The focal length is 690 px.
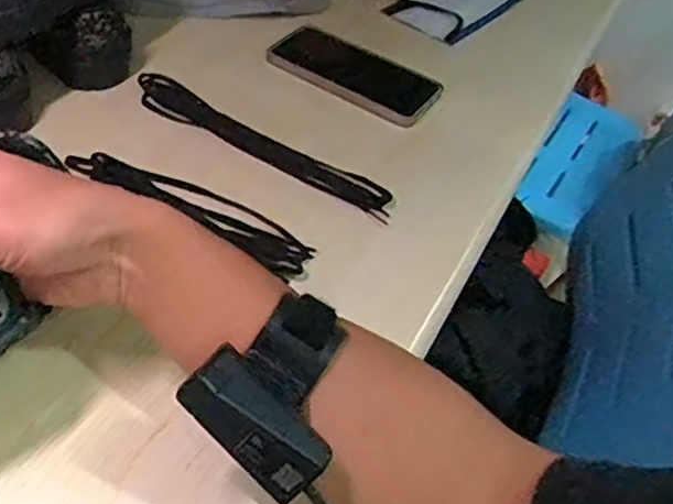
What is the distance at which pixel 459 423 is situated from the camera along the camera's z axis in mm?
345

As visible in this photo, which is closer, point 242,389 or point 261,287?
point 242,389

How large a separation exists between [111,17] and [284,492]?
413 millimetres

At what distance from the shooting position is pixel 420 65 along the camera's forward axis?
1.14 metres

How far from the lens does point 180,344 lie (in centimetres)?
34.9

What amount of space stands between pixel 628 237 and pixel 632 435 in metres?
0.24

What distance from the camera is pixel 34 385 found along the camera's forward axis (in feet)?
1.22

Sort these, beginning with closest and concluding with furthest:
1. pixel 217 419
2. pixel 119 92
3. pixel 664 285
pixel 217 419
pixel 119 92
pixel 664 285

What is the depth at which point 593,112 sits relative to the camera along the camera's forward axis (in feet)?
4.02

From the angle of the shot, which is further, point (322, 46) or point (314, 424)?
point (322, 46)

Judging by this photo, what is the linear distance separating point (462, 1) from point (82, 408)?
28.31 inches

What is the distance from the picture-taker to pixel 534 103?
3.715 ft

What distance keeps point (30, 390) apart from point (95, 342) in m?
0.05

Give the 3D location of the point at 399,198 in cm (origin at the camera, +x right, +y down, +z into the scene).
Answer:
(4.6, -4.3, 54.4)

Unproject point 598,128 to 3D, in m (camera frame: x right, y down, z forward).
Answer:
(0.428, -0.210, 1.207)

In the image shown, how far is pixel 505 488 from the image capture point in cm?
32.5

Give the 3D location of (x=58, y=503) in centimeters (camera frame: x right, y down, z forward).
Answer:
(-13.9, 12.5, 33.6)

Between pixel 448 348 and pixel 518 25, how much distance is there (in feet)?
1.90

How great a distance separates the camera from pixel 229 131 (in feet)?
1.83

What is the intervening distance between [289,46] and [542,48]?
0.52 meters

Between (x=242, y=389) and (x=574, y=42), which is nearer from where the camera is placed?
(x=242, y=389)

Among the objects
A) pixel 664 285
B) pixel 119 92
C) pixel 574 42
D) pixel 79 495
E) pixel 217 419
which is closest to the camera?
pixel 217 419

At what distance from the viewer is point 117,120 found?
54.1cm
